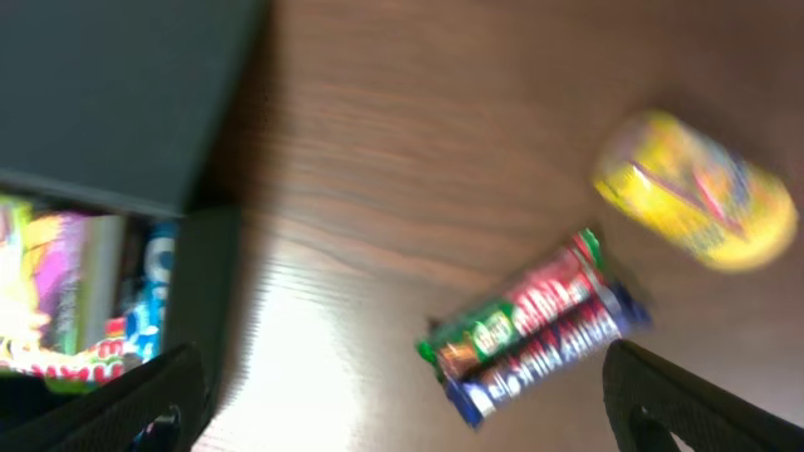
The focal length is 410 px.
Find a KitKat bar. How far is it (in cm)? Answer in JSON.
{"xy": [559, 283], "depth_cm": 26.9}
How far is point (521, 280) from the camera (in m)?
0.287
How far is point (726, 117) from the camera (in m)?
0.262
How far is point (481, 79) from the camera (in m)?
0.267
